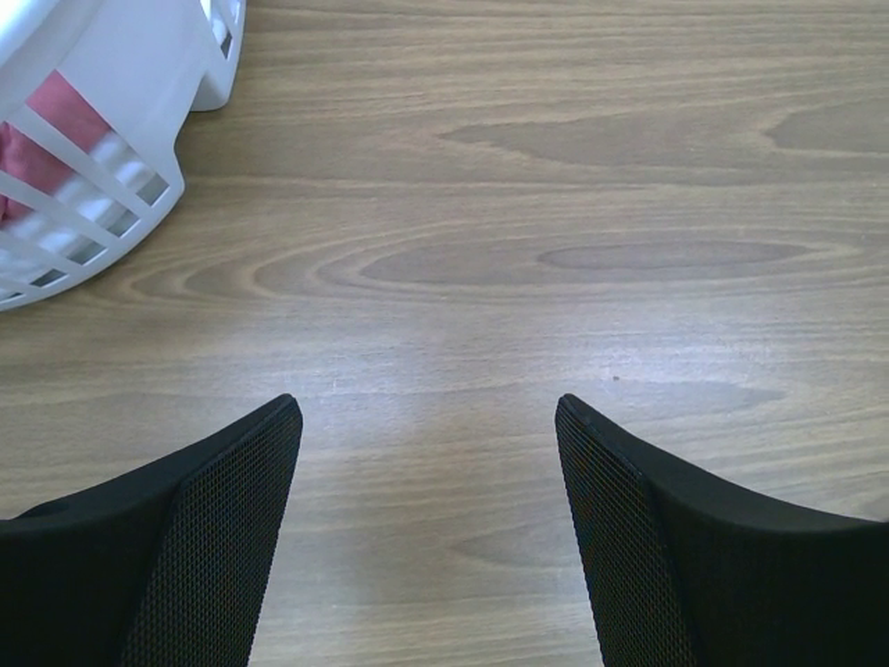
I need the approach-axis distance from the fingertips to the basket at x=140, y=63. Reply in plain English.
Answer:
The forward offset of the basket from the gripper's fingertips along the tool axis is 128 millimeters.
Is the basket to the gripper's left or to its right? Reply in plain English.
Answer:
With respect to the fingers, the basket is located on the left.
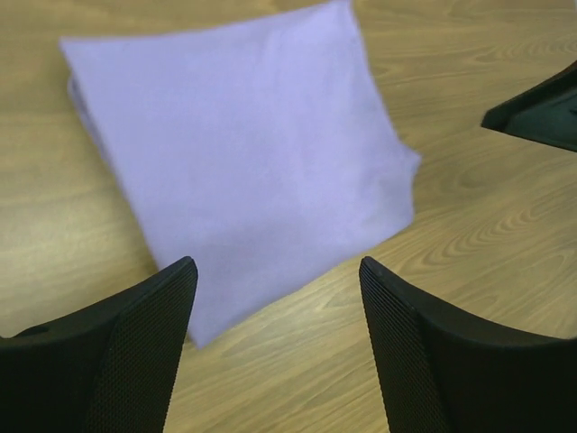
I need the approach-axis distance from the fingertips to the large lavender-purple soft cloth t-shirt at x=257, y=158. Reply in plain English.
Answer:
The forward offset of the large lavender-purple soft cloth t-shirt from the gripper's fingertips along the tool axis is 149 millimeters.
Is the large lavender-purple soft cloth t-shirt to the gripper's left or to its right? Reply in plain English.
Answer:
With respect to the fingers, the large lavender-purple soft cloth t-shirt is located on the left.
